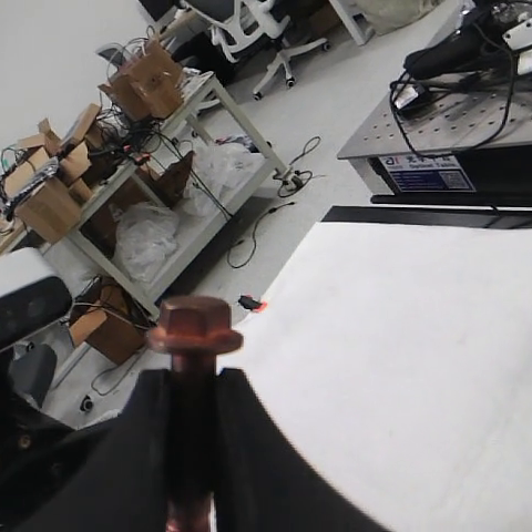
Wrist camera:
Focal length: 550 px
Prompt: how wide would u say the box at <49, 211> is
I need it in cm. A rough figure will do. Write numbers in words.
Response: Twenty-one centimetres

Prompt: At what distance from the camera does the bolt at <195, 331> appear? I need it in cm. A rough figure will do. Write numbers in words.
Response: Eleven centimetres

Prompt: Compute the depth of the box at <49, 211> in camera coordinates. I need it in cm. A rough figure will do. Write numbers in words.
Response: Two hundred twenty-three centimetres

